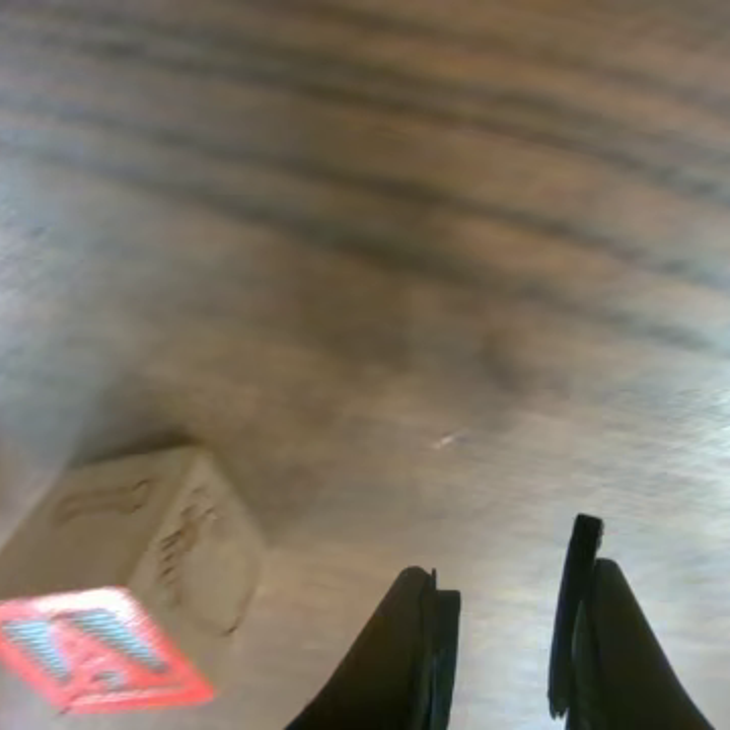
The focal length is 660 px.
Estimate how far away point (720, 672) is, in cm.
14.6
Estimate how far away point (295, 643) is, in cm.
14.8
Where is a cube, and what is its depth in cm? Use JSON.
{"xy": [104, 605], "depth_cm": 9.6}
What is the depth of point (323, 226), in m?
0.090
